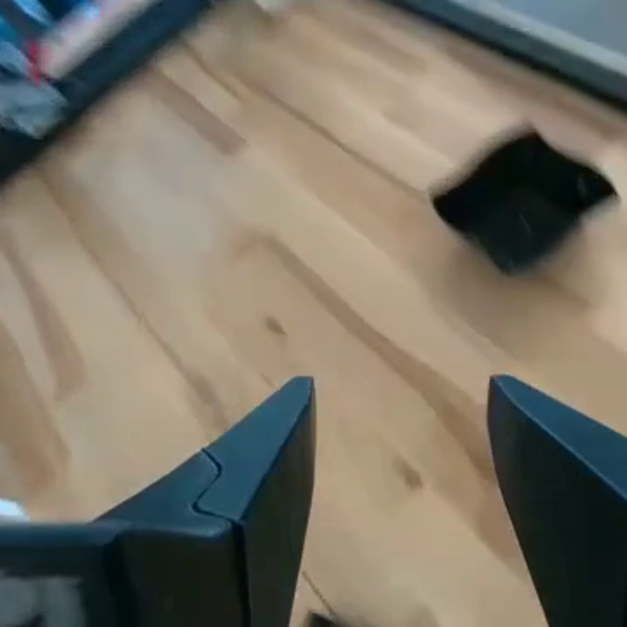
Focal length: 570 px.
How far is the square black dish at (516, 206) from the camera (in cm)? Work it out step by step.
Physical span ~ 7.9 cm
Edge pixels: (472, 241), (567, 157)
Apparent span = sqrt((567 - 472)**2 + (241 - 157)**2) = 127 px
Depth = focal length * physical span / apparent span = 570 * 7.9 / 127 = 35.5 cm
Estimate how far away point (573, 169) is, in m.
0.351
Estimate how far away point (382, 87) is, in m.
0.478
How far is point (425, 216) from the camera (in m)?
0.406
